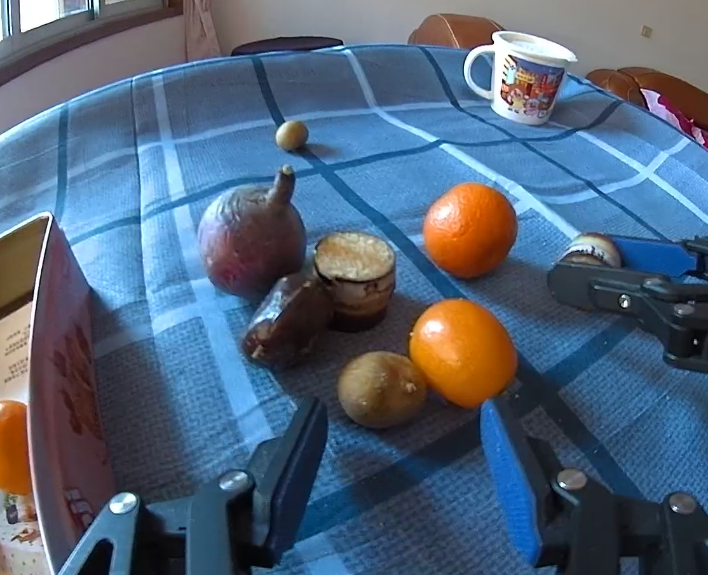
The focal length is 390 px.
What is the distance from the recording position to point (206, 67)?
1.083 ft

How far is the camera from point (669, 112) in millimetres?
1532

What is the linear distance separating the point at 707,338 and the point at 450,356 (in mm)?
86

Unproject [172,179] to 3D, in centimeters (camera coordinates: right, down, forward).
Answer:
(-13.5, -7.9, 25.7)

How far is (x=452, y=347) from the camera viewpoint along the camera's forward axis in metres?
0.124

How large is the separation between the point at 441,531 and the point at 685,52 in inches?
133.22

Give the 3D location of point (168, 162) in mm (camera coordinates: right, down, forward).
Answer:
(-149, -99, 273)

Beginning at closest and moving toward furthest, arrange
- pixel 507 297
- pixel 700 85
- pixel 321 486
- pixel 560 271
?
pixel 321 486
pixel 560 271
pixel 507 297
pixel 700 85

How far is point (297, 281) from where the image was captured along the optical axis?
0.139m

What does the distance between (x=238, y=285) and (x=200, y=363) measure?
3.6cm

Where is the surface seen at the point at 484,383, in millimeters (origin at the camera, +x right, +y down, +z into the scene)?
(43, 32, 121)

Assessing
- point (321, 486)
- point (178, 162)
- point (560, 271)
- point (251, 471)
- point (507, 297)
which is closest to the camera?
point (251, 471)

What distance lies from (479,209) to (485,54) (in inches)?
13.47

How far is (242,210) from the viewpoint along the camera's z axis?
153 mm

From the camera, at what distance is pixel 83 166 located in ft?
0.881

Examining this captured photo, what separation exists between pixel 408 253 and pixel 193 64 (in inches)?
12.54

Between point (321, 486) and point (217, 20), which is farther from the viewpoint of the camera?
point (217, 20)

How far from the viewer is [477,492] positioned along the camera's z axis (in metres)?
0.112

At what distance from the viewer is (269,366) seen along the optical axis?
135 mm

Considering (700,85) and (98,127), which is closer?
(98,127)

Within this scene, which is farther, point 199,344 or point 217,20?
point 217,20

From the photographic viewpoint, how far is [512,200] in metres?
0.243

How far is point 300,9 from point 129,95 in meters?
2.242
